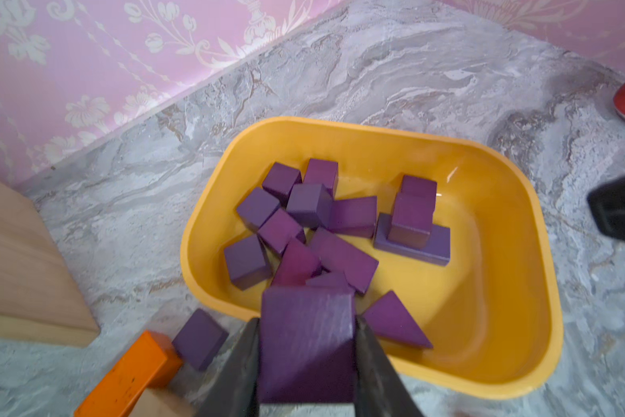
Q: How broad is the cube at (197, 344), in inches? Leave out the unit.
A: 1.3
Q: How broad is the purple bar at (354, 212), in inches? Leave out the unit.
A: 1.7
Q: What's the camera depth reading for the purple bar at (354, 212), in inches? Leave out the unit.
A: 9.6
